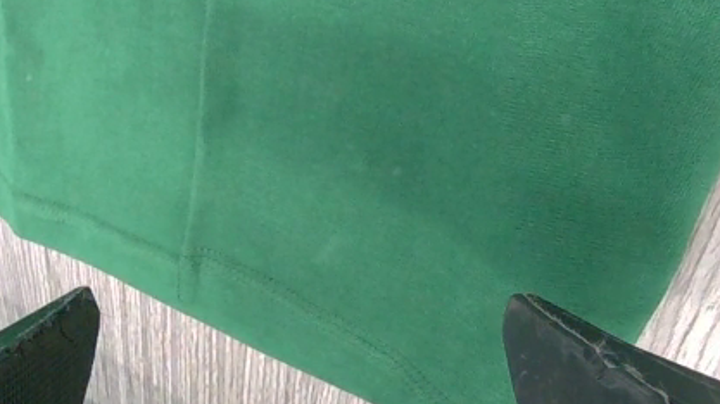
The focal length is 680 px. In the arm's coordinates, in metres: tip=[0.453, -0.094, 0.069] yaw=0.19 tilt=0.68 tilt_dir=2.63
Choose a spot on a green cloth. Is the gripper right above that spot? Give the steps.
Green cloth: at (346, 76)
Going straight down, the gripper lands at: (407, 218)
Offset right in the image ≈ -0.019 m
Offset up in the image ≈ 0.037 m
Image right, in the arm's axes = (cos(yaw), sin(yaw)) = (cos(0.19), sin(0.19)) = (0.982, 0.189)
Image up, in the arm's axes = (-sin(yaw), cos(yaw)) = (-0.189, 0.982)
Move = offset right × image right + offset up × image up = -0.019 × (0.982, 0.189) + 0.037 × (-0.189, 0.982) = (-0.026, 0.033) m
Target = tip + move = (0.453, -0.094) + (-0.026, 0.033) = (0.427, -0.061) m
Length of the move = √((-0.026)² + 0.033²) = 0.042 m
Lined up (within 0.02 m)? 0.042 ≥ 0.02, so no
